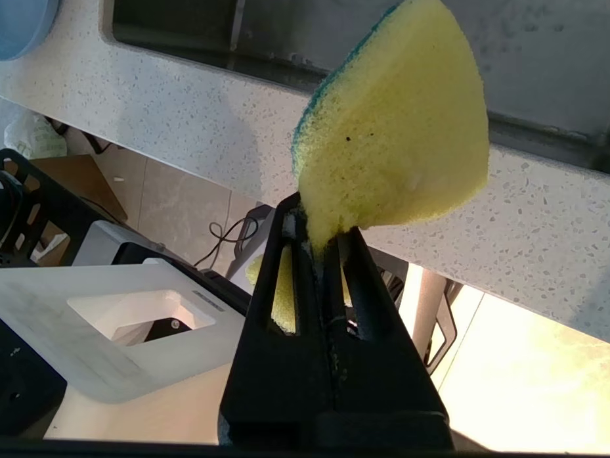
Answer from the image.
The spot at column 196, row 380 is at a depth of 29.3 centimeters.
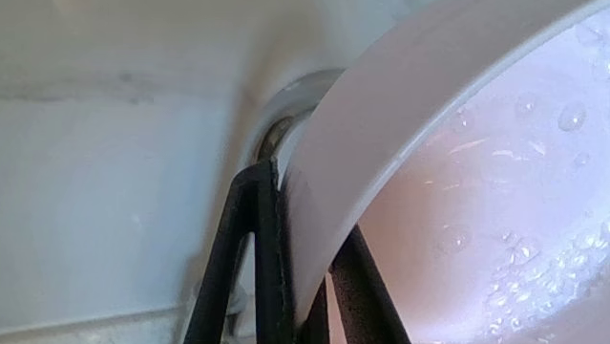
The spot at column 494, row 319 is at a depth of 18.9 centimeters.
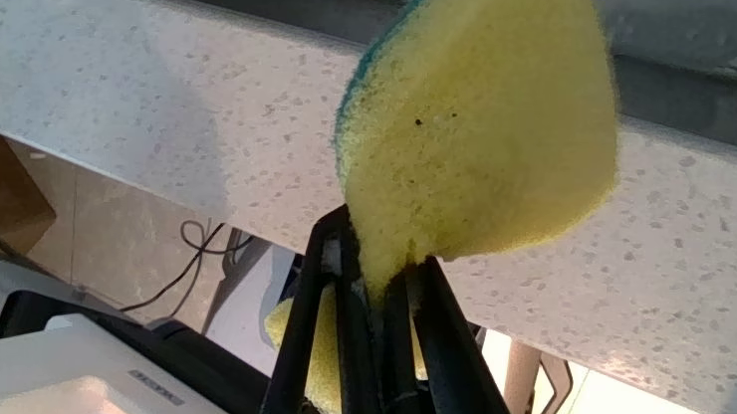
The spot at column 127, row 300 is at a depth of 153.9 centimeters.
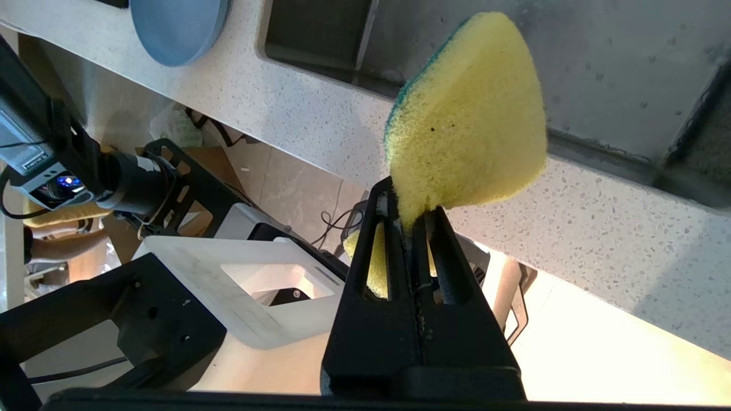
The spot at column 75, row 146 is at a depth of 43.2 centimeters.
